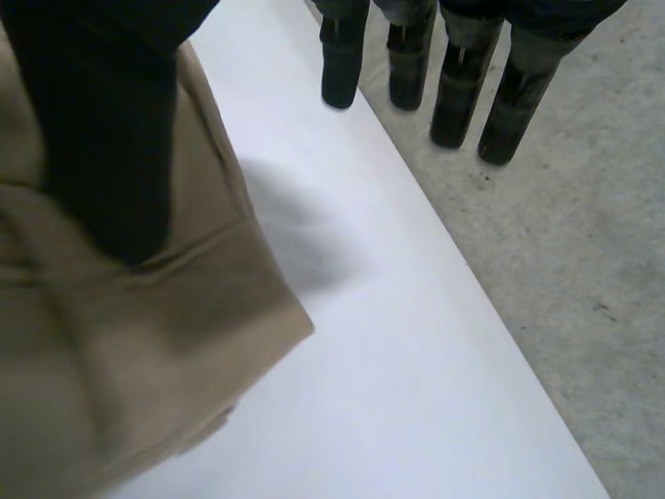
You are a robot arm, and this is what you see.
* **the point at (581, 171) depth from viewpoint:** 47.1 centimetres
* **the point at (599, 332) camera depth:** 48.0 centimetres
* **nearer of the point at (599, 204) and the point at (384, 105):** The point at (599, 204)
* **Euclidean distance the point at (581, 171) to the point at (384, 105):** 26.0 centimetres
